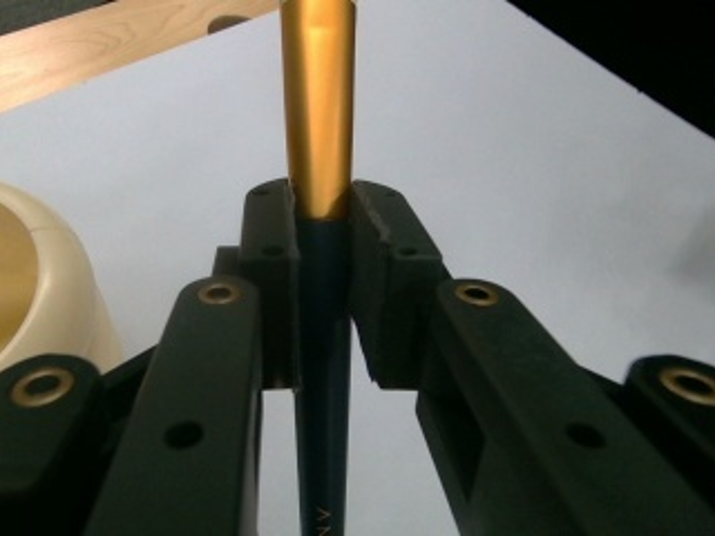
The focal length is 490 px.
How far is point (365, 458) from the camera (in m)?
0.232
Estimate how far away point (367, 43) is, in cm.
40.2
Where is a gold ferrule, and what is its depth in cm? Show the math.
Position in the image: (320, 148)
Endpoints: (287, 109), (351, 109)
Span in pixels = 351 - 287 = 64 px
Actual span ≈ 1.3 cm
Depth = focal length * actual span / span in pixels = 490 * 1.3 / 64 = 10.0 cm
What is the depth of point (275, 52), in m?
0.384
